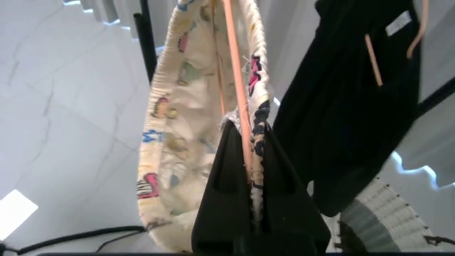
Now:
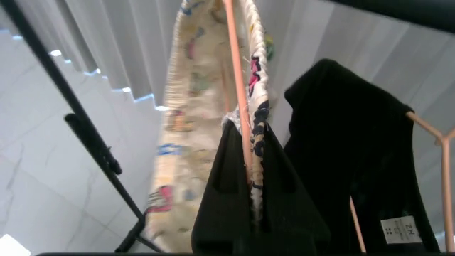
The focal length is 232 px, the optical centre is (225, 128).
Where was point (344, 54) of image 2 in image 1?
out of view
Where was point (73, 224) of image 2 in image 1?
[105, 146]
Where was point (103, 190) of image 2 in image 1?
[130, 122]
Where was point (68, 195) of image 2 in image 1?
[98, 124]
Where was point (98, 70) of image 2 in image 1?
[118, 21]
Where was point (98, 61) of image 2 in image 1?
[122, 12]
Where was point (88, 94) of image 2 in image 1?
[109, 42]
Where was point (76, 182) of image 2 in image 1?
[105, 114]
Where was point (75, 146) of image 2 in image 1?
[101, 85]
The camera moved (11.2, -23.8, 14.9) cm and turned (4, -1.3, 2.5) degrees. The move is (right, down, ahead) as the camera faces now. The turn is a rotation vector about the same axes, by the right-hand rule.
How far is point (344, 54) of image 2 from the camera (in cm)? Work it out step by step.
Same point in image 1: out of view, so can't triangulate
Estimated depth ≈ 74.4 cm
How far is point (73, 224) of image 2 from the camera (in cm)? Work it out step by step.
Same point in image 1: (105, 146)
Lens distortion: small
Without the rotation = (105, 146) rotated by (-4, 1.3, -2.5) degrees = (112, 167)
Disparity in y = 167 - 224 = -57 px
Pixels from centre = 167 - 128 = 39 px
Depth = (focal length * move down - pixels from centre * move ahead) / disparity = (232 * (-23.8) - 39 * 14.9) / (-57) = (-5521.6 - 581.1) / (-57) = -6102.7 / (-57) = 107.1 cm
